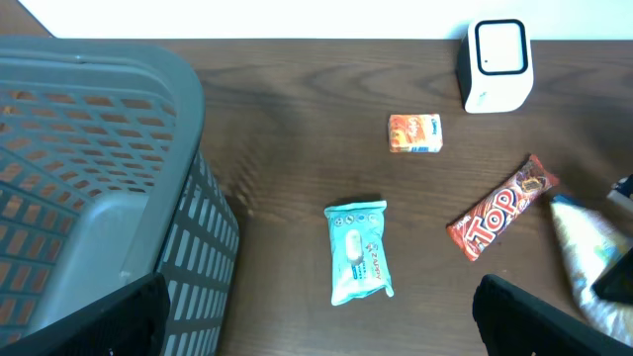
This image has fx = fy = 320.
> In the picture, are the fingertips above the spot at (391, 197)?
no
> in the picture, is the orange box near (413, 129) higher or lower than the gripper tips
higher
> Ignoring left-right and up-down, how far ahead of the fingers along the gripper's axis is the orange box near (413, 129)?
39.0 centimetres
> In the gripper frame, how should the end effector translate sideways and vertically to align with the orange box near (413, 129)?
14.1 centimetres to the right, 7.1 centimetres down
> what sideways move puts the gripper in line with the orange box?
14.1 centimetres to the right
